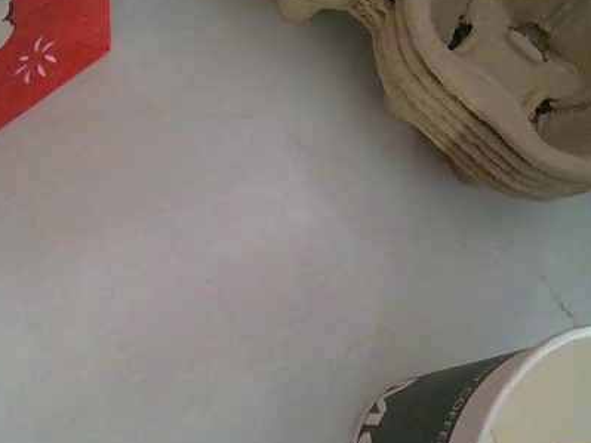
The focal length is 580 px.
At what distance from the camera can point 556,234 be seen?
0.277 metres

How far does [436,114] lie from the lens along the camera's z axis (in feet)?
0.703

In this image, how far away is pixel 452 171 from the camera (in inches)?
10.71

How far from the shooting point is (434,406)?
0.164 m

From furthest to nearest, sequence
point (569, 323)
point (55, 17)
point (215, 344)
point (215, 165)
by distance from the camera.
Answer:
point (569, 323), point (215, 165), point (215, 344), point (55, 17)

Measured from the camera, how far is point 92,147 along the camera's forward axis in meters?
0.232

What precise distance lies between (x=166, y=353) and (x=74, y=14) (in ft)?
0.420

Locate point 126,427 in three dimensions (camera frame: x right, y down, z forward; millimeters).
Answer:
(-63, 76, 207)

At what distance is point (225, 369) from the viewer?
0.222m

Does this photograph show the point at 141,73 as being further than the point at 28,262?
Yes

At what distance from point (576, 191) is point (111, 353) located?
0.180 m

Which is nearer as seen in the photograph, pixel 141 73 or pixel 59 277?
pixel 59 277

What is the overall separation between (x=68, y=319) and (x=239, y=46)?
138 mm

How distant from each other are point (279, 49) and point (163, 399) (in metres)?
0.159

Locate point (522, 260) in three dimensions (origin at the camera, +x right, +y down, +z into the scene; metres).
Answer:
(0.101, 0.018, 0.269)

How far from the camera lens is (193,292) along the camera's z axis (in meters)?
0.227

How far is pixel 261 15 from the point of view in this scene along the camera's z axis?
26.9 centimetres

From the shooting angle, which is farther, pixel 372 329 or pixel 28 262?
pixel 372 329

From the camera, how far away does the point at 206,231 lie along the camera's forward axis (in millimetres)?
235

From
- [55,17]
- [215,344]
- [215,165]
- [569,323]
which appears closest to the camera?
[55,17]

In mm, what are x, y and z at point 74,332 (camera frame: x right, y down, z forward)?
(-83, 42, 211)

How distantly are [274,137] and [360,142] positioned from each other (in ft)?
0.128
